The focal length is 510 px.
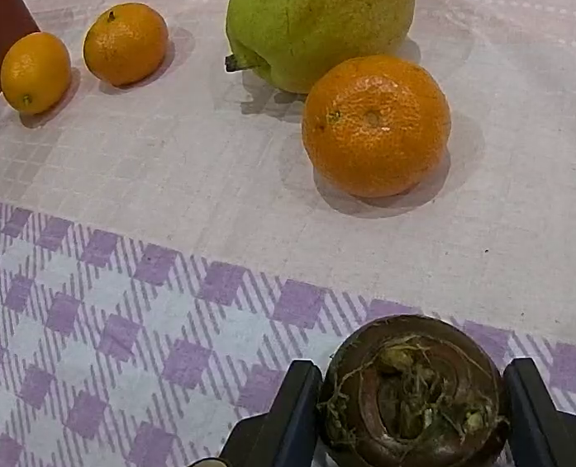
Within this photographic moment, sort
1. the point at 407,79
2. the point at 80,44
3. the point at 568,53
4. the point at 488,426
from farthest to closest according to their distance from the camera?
1. the point at 80,44
2. the point at 568,53
3. the point at 407,79
4. the point at 488,426

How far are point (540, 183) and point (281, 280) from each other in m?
0.083

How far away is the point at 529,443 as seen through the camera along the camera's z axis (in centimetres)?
8.1

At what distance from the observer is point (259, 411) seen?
0.418 ft

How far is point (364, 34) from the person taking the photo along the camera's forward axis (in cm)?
14.6

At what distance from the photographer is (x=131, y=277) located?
15.9cm

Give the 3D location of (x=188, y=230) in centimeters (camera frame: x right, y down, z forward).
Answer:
(-3.3, -0.1, 16.3)

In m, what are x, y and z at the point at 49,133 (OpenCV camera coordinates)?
(-0.111, -0.045, 0.212)

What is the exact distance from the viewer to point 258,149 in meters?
0.173

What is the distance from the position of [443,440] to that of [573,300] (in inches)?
2.33

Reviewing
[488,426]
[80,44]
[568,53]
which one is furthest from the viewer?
[80,44]

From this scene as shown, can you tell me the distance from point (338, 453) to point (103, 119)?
0.167 meters

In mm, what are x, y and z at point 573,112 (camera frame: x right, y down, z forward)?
(95, -43, 150)

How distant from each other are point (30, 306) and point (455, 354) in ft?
0.471

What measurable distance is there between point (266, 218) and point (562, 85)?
0.114 meters

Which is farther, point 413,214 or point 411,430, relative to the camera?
point 413,214

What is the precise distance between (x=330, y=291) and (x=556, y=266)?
6.3 centimetres

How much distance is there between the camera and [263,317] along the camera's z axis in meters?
0.141

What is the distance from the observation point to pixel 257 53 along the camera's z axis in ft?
0.514

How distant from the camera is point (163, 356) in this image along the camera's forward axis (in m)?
0.143

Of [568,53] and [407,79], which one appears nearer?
[407,79]

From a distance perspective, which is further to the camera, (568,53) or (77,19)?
(77,19)

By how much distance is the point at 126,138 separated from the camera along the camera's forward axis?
7.66 inches
